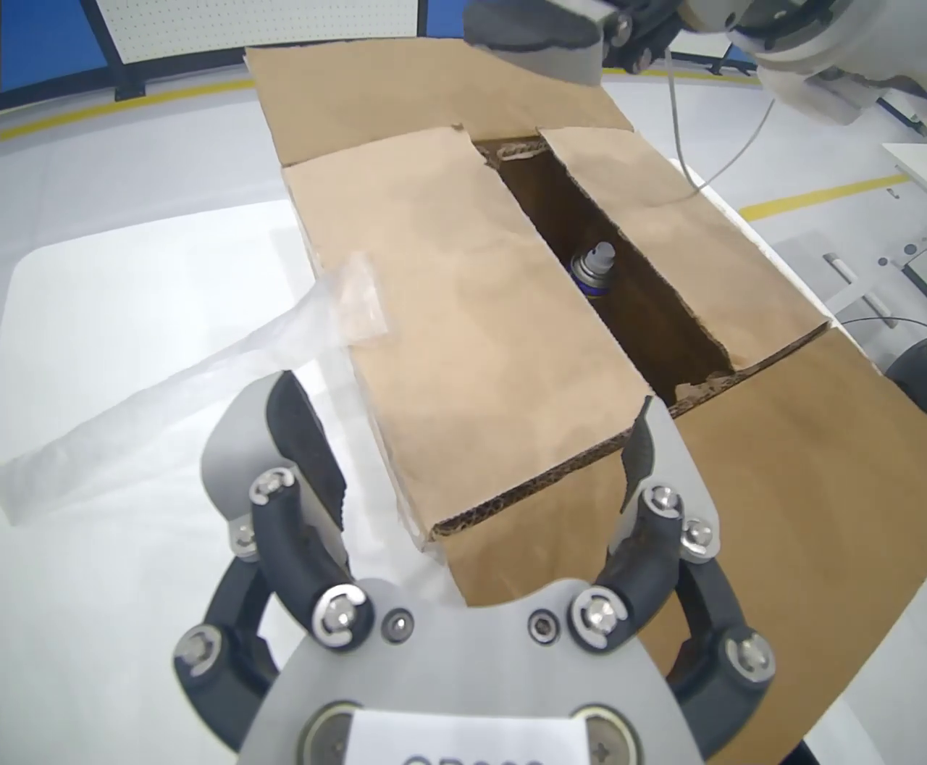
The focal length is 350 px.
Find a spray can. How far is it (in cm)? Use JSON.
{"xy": [590, 269], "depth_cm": 28.9}
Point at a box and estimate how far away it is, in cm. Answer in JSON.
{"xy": [468, 171], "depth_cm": 22.1}
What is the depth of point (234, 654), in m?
0.062
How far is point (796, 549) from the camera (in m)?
0.132
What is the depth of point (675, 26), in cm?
11.8
